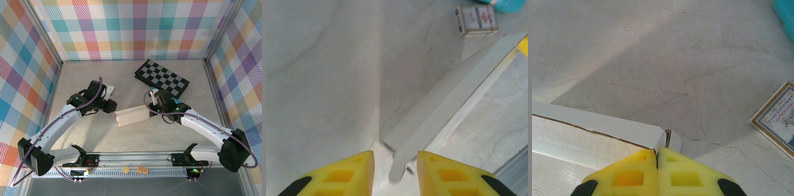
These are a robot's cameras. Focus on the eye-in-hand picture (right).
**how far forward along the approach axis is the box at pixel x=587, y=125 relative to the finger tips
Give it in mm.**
13 mm more.

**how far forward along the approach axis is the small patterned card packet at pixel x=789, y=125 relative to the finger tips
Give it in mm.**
87 mm more.

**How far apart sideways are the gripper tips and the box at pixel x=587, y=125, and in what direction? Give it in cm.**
It comes to 3.6 cm to the left.

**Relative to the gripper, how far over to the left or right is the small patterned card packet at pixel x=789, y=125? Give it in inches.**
5.2 in to the right to line up with the small patterned card packet at pixel x=789, y=125.

